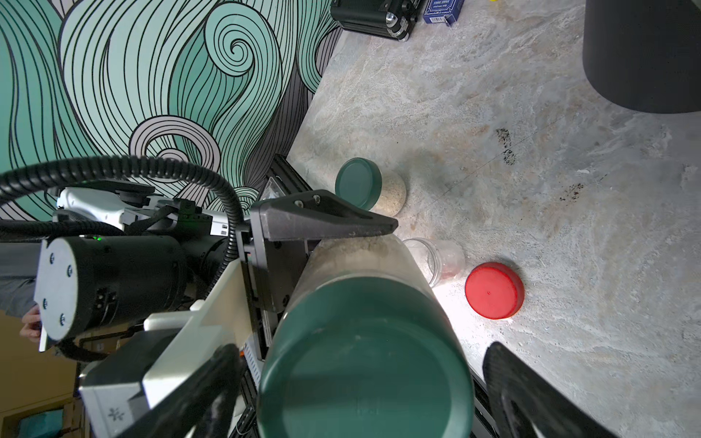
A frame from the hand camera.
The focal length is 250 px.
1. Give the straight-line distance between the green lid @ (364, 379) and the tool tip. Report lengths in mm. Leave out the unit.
18
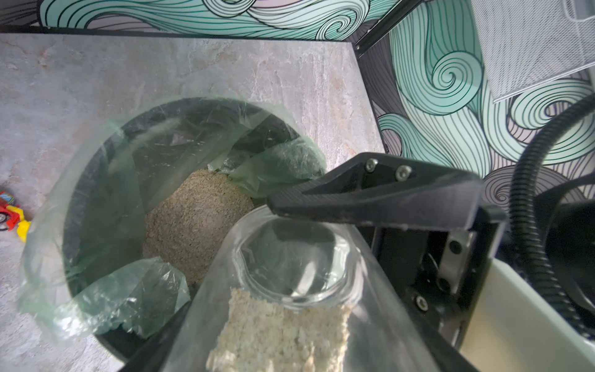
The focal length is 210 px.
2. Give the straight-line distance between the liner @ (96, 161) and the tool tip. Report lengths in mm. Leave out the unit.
139
